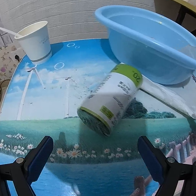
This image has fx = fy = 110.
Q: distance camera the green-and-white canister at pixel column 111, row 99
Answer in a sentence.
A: Relative to the camera, the green-and-white canister at pixel column 111, row 99 sits at a depth of 11.1 cm.
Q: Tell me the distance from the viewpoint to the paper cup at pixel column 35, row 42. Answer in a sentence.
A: The paper cup at pixel column 35, row 42 lies at roughly 16.4 cm from the camera.
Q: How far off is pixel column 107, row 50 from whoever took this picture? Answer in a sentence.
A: The camera is separated from pixel column 107, row 50 by 23.6 cm.
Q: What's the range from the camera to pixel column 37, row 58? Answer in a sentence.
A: The z-distance from the camera to pixel column 37, row 58 is 19.9 cm.
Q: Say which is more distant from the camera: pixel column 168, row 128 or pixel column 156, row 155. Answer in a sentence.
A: Between pixel column 156, row 155 and pixel column 168, row 128, the one that lies farther from the camera is pixel column 168, row 128.
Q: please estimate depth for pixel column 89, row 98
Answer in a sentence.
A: The camera is separated from pixel column 89, row 98 by 11.7 cm.
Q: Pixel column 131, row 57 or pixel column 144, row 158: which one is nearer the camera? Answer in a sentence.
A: Looking at pixel column 131, row 57 and pixel column 144, row 158, the camera sits closer to pixel column 144, row 158.
